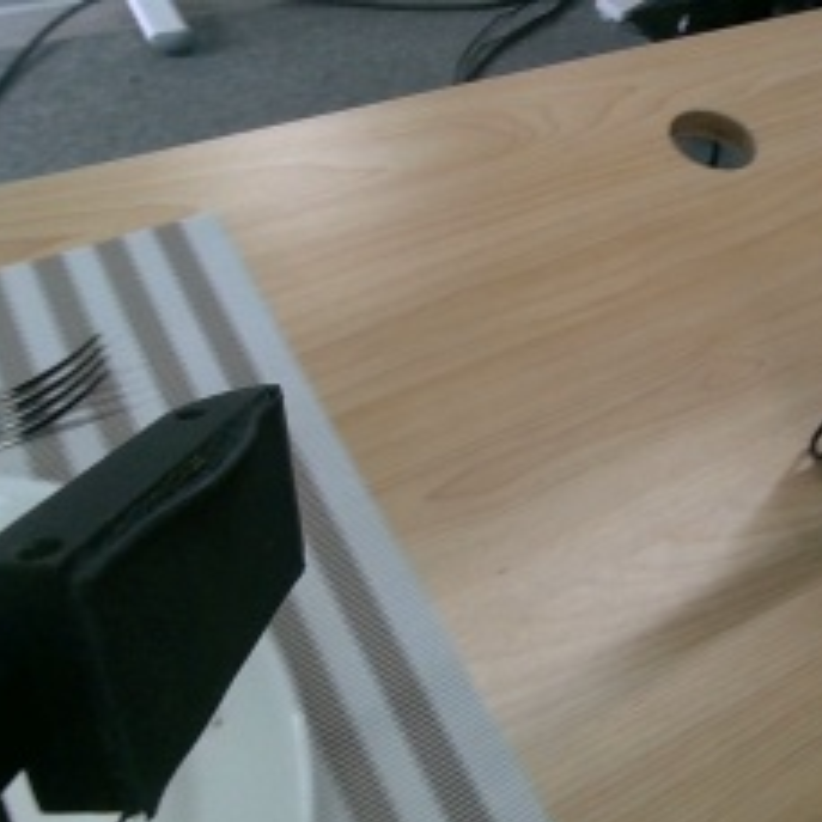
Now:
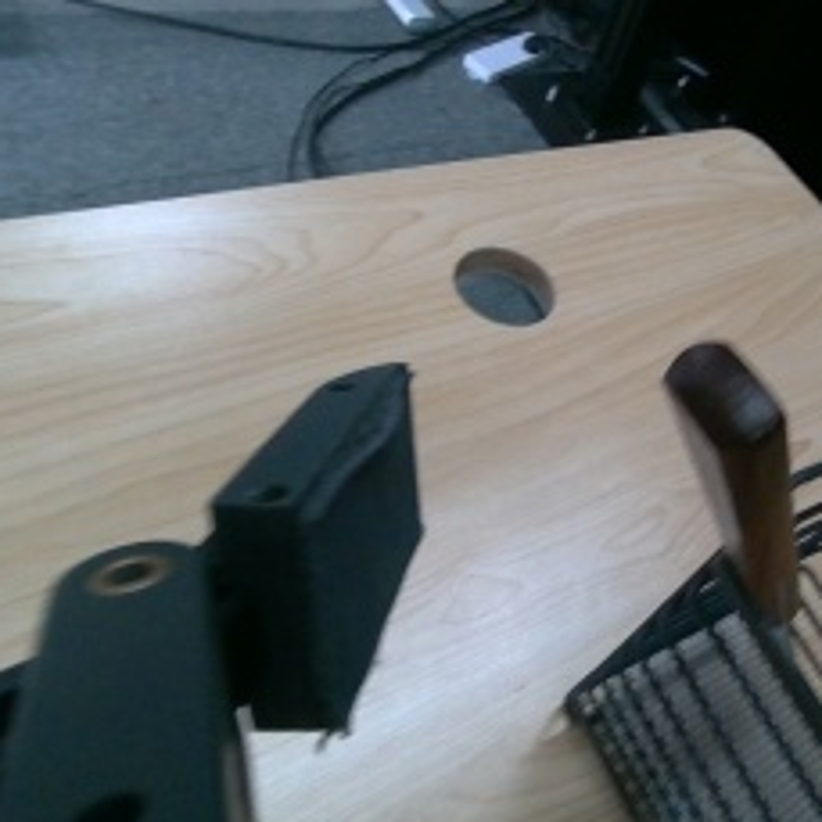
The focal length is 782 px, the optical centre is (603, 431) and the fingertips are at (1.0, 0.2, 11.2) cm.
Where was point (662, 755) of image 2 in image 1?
out of view
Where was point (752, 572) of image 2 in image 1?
out of view
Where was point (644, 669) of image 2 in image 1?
out of view
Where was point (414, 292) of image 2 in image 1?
[639, 148]
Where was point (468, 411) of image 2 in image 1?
[697, 235]
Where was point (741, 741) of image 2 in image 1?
out of view
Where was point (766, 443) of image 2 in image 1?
out of view
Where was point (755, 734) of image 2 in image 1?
out of view
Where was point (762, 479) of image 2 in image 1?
out of view
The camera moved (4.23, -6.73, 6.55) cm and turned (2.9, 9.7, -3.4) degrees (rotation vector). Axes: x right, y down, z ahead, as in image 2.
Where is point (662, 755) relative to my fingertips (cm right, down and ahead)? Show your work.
Same point in image 1: out of view, so can't triangulate
Depth by eye ≈ 26.1 cm
Right of the camera = (x - centre x) × depth / focal length = (662 - 603) × 26.1 / 782 = 2.0 cm
Down from the camera = (y - centre y) × depth / focal length = (755 - 431) × 26.1 / 782 = 10.8 cm
Offset = (right, down, depth) - fingertips = (2.0, 10.8, 26.1) - (1.0, 0.2, 11.2) = (1.0, 10.6, 14.9) cm
Between the fingers? no
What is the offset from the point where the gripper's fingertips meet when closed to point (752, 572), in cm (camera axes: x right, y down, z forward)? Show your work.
Same point in image 1: out of view, so can't triangulate
Depth by eye ≈ 13.8 cm
Right of the camera = (x - centre x) × depth / focal length = (752 - 603) × 13.8 / 782 = 2.6 cm
Down from the camera = (y - centre y) × depth / focal length = (572 - 431) × 13.8 / 782 = 2.5 cm
Offset = (right, down, depth) - fingertips = (2.6, 2.5, 13.8) - (1.0, 0.2, 11.2) = (1.6, 2.3, 2.6) cm
Between the fingers? no
